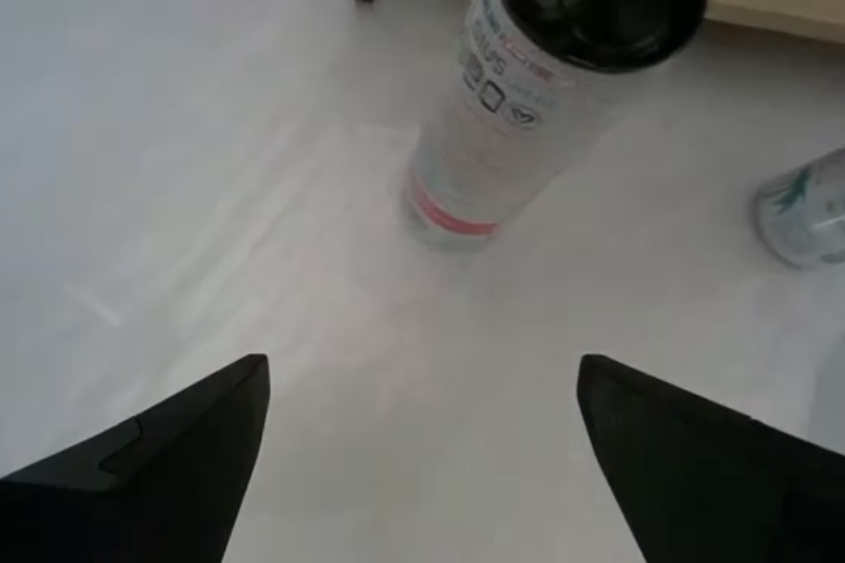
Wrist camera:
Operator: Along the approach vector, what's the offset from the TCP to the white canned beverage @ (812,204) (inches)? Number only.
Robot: 6.0
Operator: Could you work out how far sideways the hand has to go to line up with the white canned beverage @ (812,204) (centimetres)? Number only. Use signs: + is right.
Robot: 20.7
